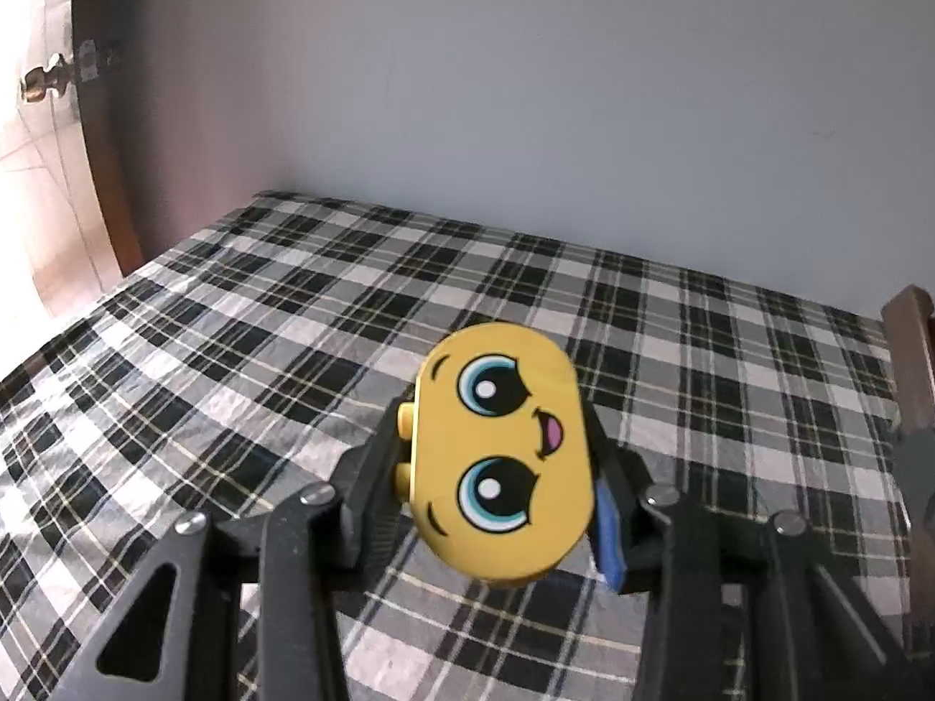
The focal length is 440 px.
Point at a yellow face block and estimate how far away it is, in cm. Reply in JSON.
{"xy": [500, 499], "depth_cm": 8.2}
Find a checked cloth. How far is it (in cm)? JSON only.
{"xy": [221, 379], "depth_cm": 20.9}
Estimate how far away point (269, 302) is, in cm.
27.2
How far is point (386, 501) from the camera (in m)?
0.084
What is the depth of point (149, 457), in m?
0.159
